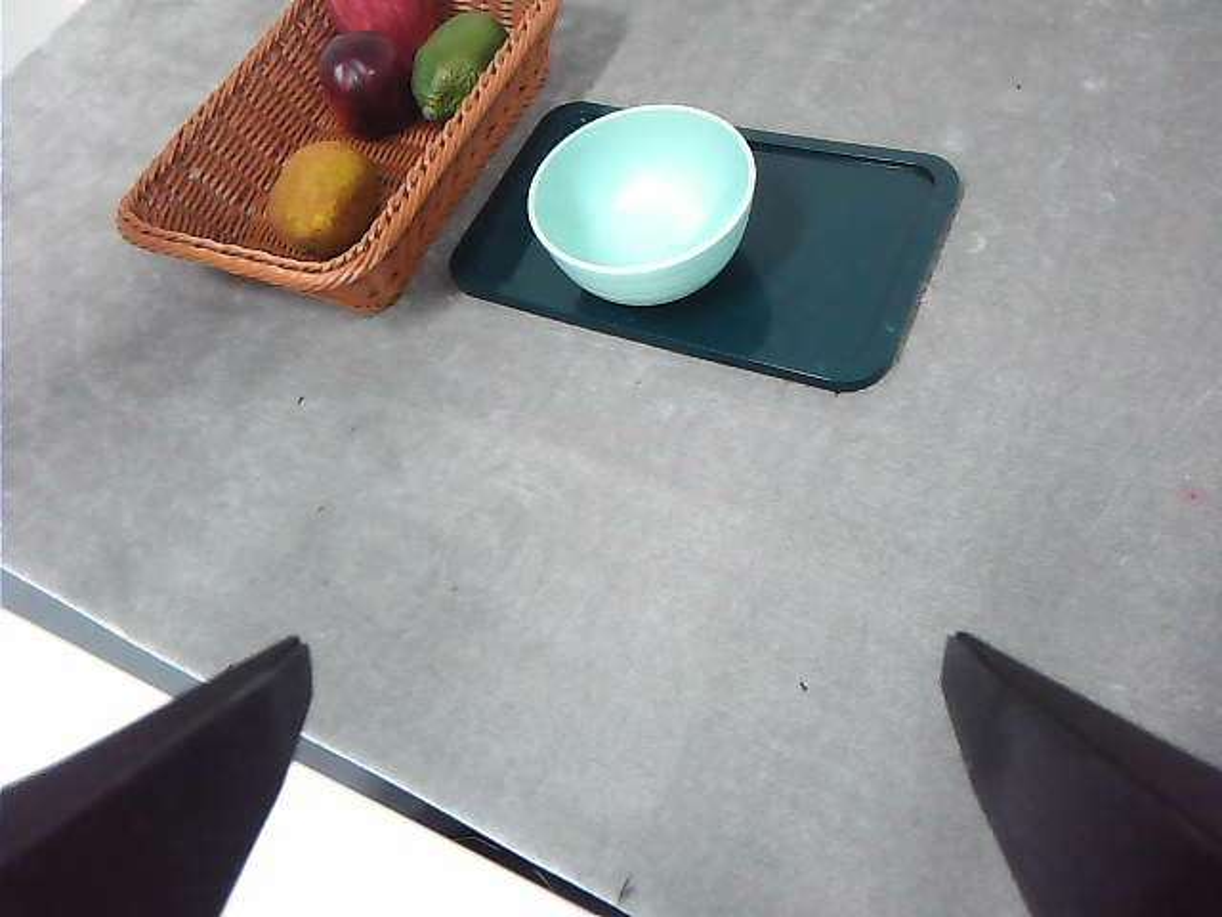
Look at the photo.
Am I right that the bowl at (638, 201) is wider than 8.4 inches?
No

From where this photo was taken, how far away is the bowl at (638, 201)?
0.496 metres

